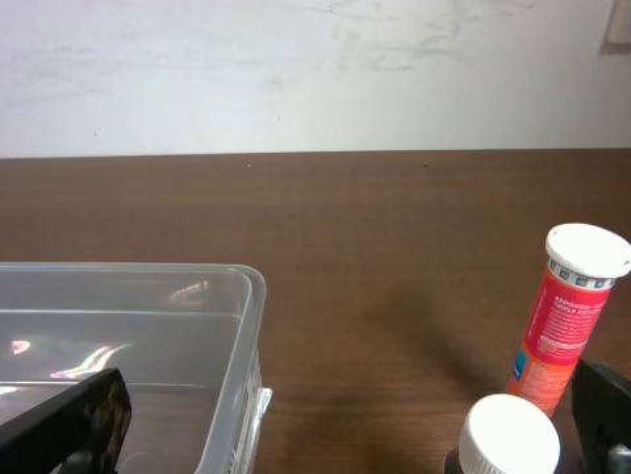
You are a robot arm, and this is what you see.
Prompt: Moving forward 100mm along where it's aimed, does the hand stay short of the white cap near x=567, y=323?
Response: no

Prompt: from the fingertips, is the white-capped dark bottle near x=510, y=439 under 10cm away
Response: yes

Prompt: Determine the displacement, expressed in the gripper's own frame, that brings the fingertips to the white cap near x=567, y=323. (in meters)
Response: In the tool frame, the offset from the fingertips to the white cap near x=567, y=323 is 0.103m right, 0.042m down and 0.084m forward.

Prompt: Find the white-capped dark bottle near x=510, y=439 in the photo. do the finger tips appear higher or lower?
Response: In the photo, the finger tips appear higher than the white-capped dark bottle near x=510, y=439.

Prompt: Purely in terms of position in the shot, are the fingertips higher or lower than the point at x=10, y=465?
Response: The fingertips are higher in the shot.

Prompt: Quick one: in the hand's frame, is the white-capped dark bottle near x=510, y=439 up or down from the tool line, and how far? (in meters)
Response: The up/down offset of the white-capped dark bottle near x=510, y=439 from the tool axis, in the gripper's own frame, is 0.044m down.

